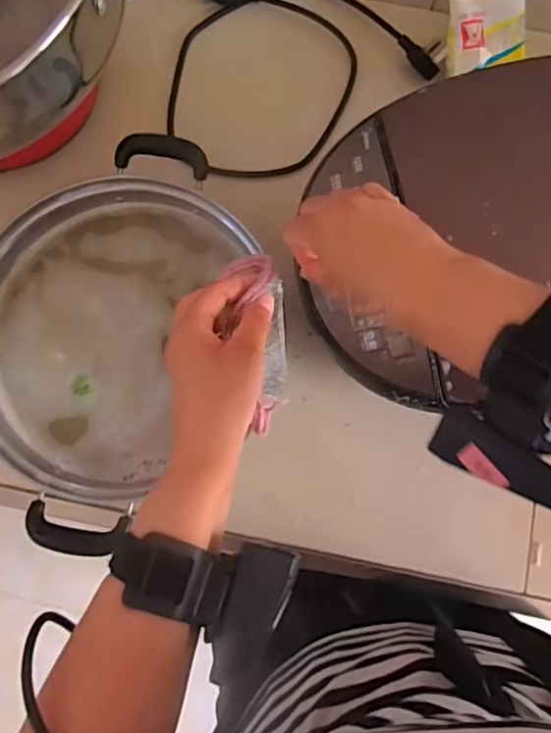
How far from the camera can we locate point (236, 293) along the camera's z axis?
14.32 inches

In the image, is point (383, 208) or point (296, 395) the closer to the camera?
point (383, 208)

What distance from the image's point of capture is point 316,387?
53.8 centimetres

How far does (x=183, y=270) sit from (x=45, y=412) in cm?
17.5

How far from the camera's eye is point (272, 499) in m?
0.53

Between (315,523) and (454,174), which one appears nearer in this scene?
(454,174)

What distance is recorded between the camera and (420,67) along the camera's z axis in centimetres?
54.6

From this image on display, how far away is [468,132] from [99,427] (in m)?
0.38

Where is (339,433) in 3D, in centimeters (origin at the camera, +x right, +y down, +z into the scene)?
(6.1, 6.2, 53.1)

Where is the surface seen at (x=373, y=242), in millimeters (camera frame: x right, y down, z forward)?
(54, -69, 298)

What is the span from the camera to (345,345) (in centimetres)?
38.1

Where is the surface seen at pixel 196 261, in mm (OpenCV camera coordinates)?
(-71, -96, 494)

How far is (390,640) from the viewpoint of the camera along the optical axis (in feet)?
1.45

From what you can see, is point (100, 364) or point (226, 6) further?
point (226, 6)

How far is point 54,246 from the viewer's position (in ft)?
1.62

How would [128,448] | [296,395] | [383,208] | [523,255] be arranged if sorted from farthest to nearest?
[296,395] → [128,448] → [523,255] → [383,208]

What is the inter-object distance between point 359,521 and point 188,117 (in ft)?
1.45

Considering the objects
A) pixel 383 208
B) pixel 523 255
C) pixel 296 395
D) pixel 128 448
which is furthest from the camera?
pixel 296 395

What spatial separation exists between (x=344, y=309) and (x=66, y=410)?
0.27m

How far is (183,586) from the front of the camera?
0.29m

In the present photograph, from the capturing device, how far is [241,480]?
52.4 centimetres

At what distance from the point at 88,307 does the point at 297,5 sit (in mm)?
389

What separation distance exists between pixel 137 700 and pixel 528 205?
1.145 ft
